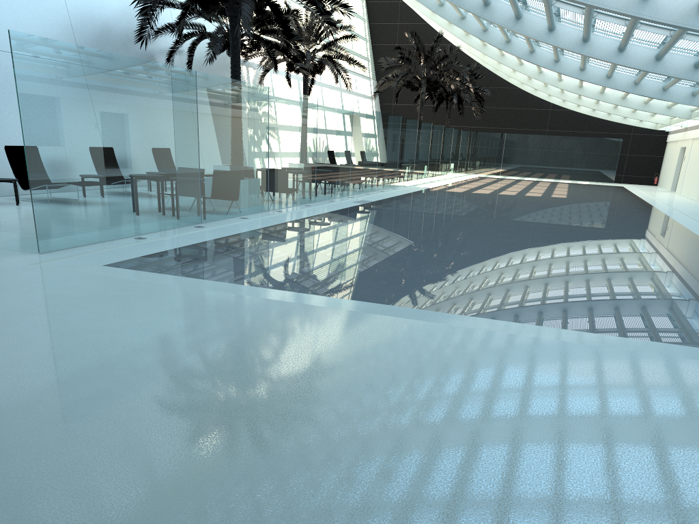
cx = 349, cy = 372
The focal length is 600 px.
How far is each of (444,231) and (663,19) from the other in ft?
17.0

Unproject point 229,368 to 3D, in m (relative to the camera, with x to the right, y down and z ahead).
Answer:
(-0.90, -0.03, 4.44)

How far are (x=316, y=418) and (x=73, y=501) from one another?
1.47m

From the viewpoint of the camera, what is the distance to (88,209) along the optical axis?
867 centimetres

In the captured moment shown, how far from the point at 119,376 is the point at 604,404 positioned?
134 inches

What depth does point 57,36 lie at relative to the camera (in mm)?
15700

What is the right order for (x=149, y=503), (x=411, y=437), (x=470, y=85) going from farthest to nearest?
(x=470, y=85) > (x=411, y=437) > (x=149, y=503)

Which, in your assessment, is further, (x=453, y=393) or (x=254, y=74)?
(x=254, y=74)

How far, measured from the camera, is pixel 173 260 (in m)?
8.24

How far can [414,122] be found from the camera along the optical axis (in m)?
25.0

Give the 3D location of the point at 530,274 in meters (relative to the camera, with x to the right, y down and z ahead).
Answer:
(2.62, -1.42, 8.64)

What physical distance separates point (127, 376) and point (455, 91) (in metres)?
37.3

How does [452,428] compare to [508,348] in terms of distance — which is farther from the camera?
[508,348]

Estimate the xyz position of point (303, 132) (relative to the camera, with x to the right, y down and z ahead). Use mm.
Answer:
(-1165, -6070, 15046)

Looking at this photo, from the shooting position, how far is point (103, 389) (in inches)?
156

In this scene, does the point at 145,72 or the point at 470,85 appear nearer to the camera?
the point at 145,72

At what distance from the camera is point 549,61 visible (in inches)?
847

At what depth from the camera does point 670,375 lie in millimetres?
4779

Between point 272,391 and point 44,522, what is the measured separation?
1762 millimetres

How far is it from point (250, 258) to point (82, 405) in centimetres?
530

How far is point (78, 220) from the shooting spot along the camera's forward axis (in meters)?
8.53

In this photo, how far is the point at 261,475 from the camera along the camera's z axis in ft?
10.0

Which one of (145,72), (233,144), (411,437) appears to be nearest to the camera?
(411,437)
